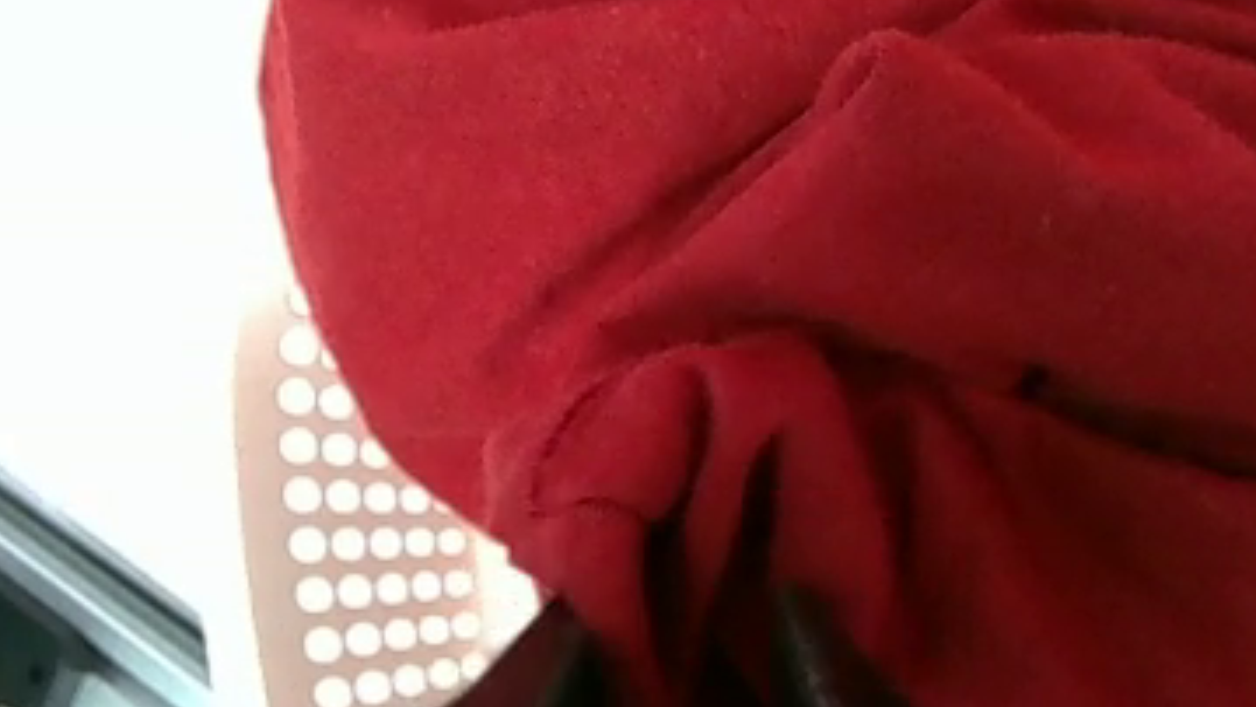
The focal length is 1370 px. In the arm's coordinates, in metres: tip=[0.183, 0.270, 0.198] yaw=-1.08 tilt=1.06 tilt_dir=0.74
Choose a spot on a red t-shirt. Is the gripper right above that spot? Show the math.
Red t-shirt: pixel (1040, 295)
Where the gripper would land: (690, 598)
Gap right in the image: about 0.038 m
Gap up in the image: about 0.029 m
Image right, in the arm's axes = (cos(yaw), sin(yaw)) = (cos(-1.08), sin(-1.08)) = (0.471, -0.882)
Image up, in the arm's axes = (-sin(yaw), cos(yaw)) = (0.882, 0.471)
Move = gap right * image right + gap up * image up = 0.038 * (0.471, -0.882) + 0.029 * (0.882, 0.471) = (0.043, -0.020) m
New position = tip + move = (0.183, 0.270) + (0.043, -0.020) = (0.226, 0.250) m
Length of the move = sqrt(0.043^2 + (-0.020)^2) = 0.047 m
Lined up (within 0.02 m)? 0.047 >= 0.02, so no
